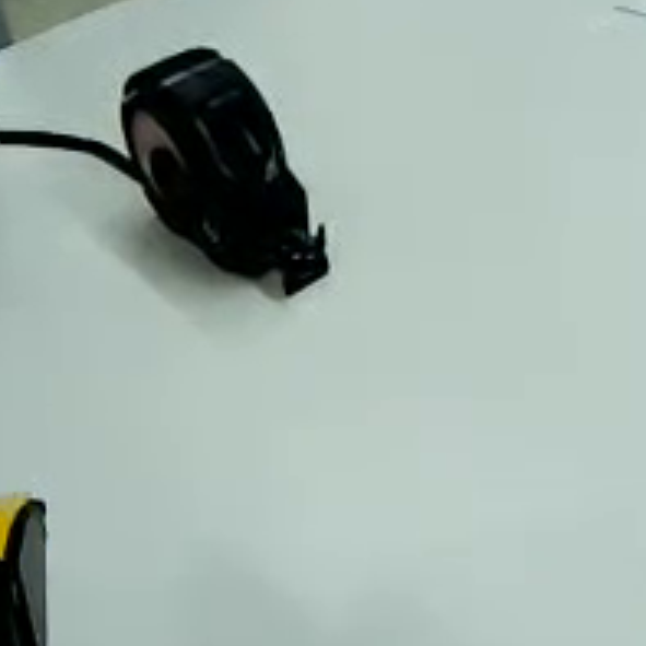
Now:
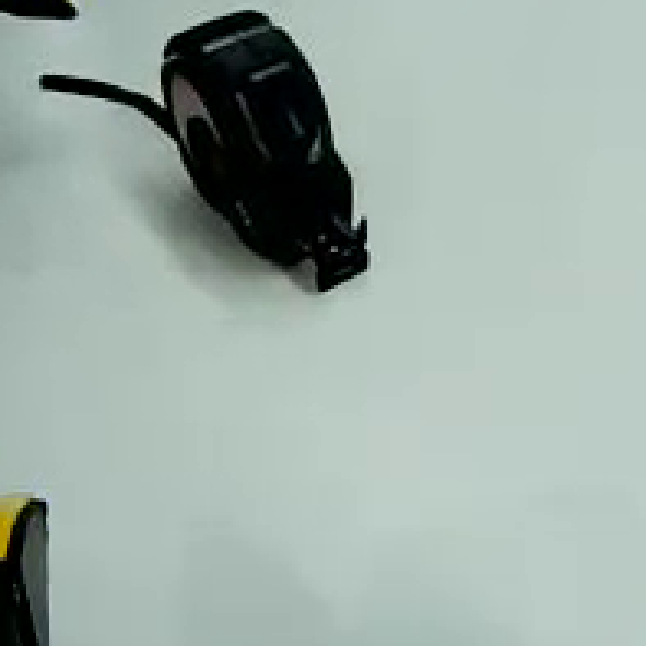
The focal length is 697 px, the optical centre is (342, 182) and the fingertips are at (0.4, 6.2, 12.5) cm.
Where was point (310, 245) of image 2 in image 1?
[275, 255]
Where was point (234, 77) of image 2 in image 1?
[192, 105]
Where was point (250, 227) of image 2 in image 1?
[217, 243]
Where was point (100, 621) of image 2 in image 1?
[98, 640]
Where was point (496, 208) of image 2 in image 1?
[442, 212]
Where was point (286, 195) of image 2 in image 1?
[248, 212]
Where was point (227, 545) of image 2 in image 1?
[218, 561]
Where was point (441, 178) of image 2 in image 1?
[387, 191]
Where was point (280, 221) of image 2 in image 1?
[245, 235]
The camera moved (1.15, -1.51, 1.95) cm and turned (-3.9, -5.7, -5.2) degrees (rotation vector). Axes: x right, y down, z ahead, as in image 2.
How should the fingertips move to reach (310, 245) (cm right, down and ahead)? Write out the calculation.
Match in image 1: (275, 255)
Lens distortion: small
With the camera's turn undone = (275, 255) rotated by (3.9, 5.7, 5.2) degrees = (340, 204)
Parallax in y = 204 - 245 = -41 px
Pixels from centre = 204 - 182 = 22 px
Depth = (focal length · move down - pixels from centre · move ahead) / parallax = (697 · (-1.51) - 22 · 1.95) / (-41) = (-1052.47 - 42.9) / (-41) = -1095.37 / (-41) = 26.7 cm
Right of the camera = (x - centre x) · depth / focal length = (310 - 342) · 26.7 / 697 = -1.2 cm
Down from the camera = (y - centre y) · depth / focal length = (245 - 182) · 26.7 / 697 = 2.4 cm
From the fingertips = (right, down, depth) - fingertips = (-1.2, 2.4, 26.7) - (0.4, 6.2, 12.5) = (-1.6, -3.8, 14.2) cm
Between the fingers? no
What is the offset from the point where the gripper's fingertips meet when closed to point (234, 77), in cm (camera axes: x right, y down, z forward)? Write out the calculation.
Match in image 1: (192, 105)
Lens distortion: small
With the camera's turn undone = (192, 105) rotated by (3.9, 5.7, 5.2) degrees = (272, 48)
Parallax in x = 272 - 234 = 38 px
Pixels from centre = 272 - 342 = -70 px
Depth = (focal length · move right - pixels from centre · move ahead) / parallax = (697 · 1.15 - (-70) · 1.95) / 38 = (801.55 - (-136.5)) / 38 = 938.05 / 38 = 24.7 cm
Right of the camera = (x - centre x) · depth / focal length = (234 - 342) · 24.7 / 697 = -3.8 cm
Down from the camera = (y - centre y) · depth / focal length = (77 - 182) · 24.7 / 697 = -3.7 cm
From the fingertips = (right, down, depth) - fingertips = (-3.8, -3.7, 24.7) - (0.4, 6.2, 12.5) = (-4.2, -9.9, 12.2) cm
Between the fingers? no
